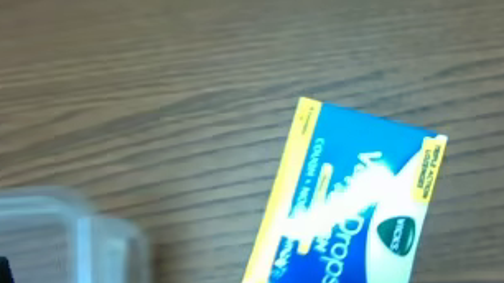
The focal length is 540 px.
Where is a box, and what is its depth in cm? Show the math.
Position in the image: (333, 255)
Edges: (270, 199), (417, 245)
Size in the image = sqrt((417 - 270)^2 + (245 - 199)^2) = 154 px
Actual size: about 7.7 cm
Distance = focal length * actual size / size in the image = 540 * 7.7 / 154 = 27.0 cm
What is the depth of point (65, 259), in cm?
32.0
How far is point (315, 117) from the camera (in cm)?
29.1
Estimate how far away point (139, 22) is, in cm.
35.5
